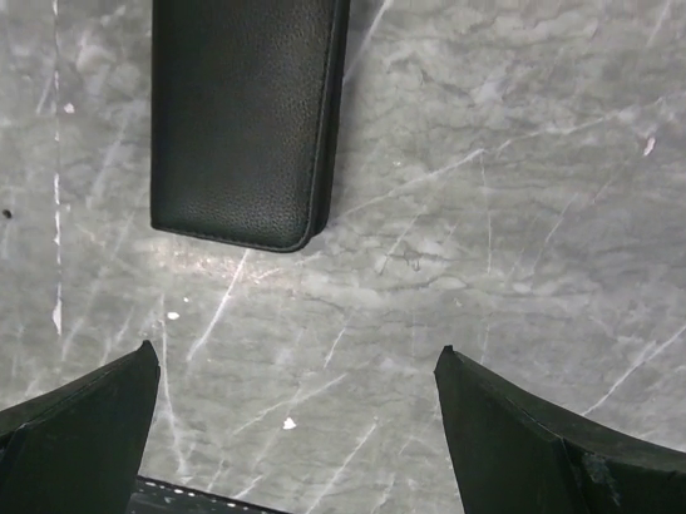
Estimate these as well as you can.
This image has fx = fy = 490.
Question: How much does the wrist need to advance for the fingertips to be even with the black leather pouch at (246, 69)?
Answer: 16.4cm

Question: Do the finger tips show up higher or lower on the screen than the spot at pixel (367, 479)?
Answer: Higher

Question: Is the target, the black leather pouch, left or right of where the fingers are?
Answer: Left

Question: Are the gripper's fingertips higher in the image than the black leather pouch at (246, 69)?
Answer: No

